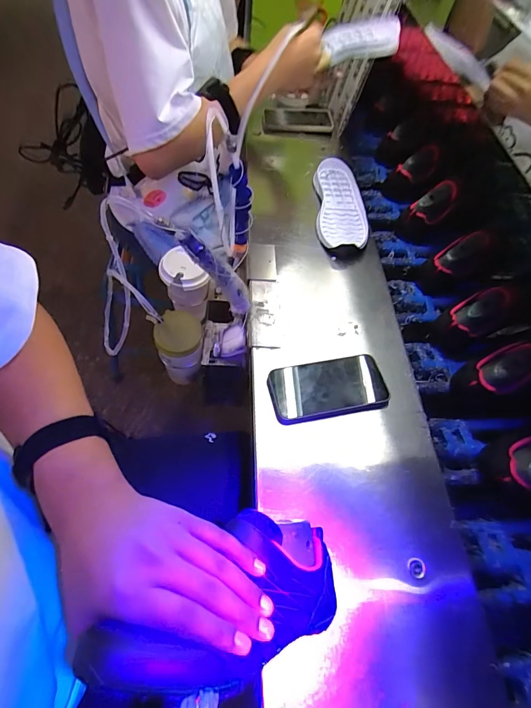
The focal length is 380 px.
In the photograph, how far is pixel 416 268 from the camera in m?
0.785

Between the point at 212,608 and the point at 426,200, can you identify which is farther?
the point at 426,200

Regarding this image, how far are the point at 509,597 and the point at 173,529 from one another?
437mm

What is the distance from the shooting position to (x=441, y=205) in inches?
30.11

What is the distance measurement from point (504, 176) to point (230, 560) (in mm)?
1080

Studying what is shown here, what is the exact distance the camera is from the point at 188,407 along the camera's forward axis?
1.347m

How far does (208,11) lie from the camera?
2.090 ft

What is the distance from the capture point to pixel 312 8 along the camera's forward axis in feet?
3.454

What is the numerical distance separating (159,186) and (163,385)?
75.8 cm

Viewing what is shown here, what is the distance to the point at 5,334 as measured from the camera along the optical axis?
11.83 inches

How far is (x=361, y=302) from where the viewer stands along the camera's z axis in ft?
2.151

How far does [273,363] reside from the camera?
55.4 centimetres

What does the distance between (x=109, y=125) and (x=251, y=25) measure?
72.7 centimetres

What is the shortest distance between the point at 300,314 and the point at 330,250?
0.571ft

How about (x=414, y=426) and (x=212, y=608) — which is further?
(x=414, y=426)

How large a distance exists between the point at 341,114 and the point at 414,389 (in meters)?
0.781

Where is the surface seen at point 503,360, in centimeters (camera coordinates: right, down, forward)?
(34.8, 1.0, 55.7)

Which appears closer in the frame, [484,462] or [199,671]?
[199,671]

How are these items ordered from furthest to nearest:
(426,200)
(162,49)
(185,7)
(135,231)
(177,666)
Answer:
(135,231)
(426,200)
(185,7)
(162,49)
(177,666)

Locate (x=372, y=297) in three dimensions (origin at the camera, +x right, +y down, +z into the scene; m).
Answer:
(0.188, -0.100, 0.668)

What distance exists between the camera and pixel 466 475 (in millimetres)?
541

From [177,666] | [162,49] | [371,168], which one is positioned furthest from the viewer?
[371,168]

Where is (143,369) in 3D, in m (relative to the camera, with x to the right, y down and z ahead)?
(-0.433, 0.056, 1.351)
